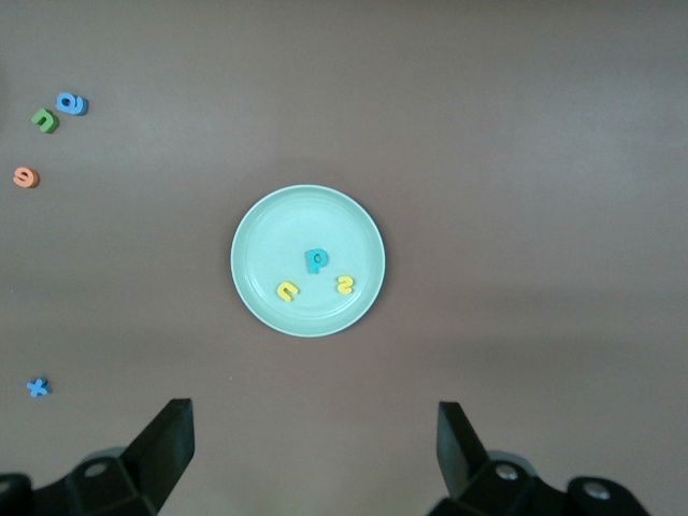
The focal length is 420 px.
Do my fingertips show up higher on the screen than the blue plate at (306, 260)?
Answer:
no
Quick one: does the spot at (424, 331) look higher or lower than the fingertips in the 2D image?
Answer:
higher
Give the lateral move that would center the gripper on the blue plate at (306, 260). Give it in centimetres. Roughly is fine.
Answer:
left: 4 cm
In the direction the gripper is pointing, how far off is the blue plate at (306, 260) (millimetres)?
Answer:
394 mm
